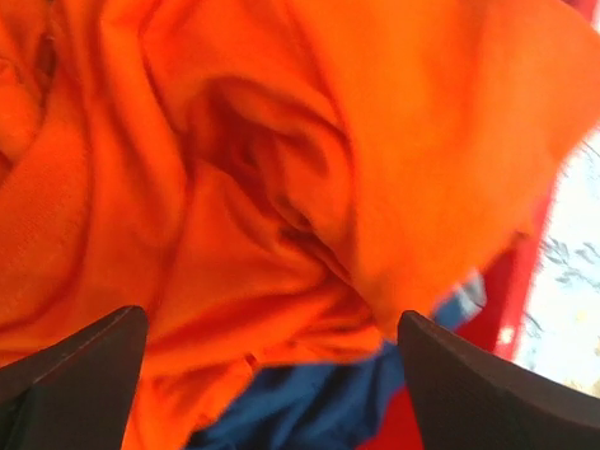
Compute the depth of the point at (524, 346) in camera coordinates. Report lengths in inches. 13.3
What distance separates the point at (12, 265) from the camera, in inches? 6.6
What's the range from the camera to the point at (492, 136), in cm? 17.1
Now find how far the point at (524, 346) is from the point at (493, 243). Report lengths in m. 0.201
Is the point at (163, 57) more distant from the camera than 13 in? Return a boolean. False
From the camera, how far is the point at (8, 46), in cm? 17.3
